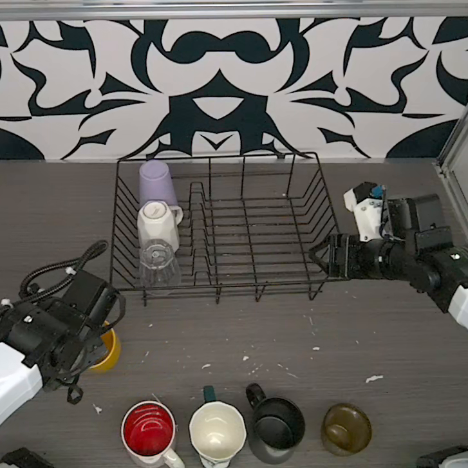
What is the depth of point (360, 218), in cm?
73.9
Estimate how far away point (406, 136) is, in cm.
121.7
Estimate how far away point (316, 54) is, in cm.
106.1
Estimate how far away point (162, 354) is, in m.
0.917
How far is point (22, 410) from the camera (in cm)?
51.6
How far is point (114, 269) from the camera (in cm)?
91.1
